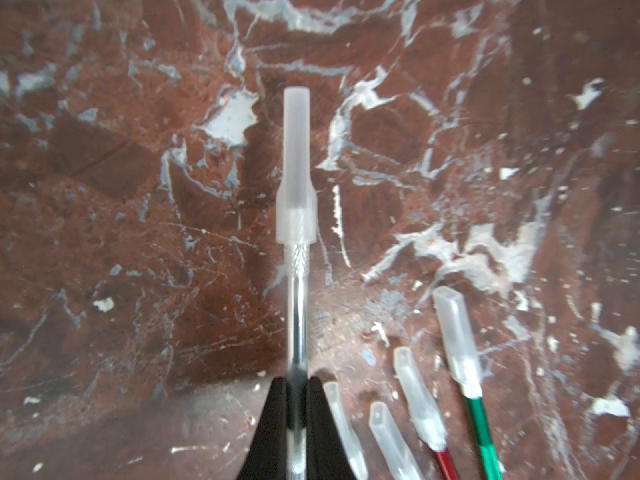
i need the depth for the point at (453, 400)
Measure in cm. 13.7 cm.
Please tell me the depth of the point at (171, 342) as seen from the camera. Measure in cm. 9.8 cm.
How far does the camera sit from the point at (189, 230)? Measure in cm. 9.5 cm.
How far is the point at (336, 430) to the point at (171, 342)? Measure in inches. 2.7 in.
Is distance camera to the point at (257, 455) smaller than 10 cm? Yep.
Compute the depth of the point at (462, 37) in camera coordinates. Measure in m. 0.113 m.
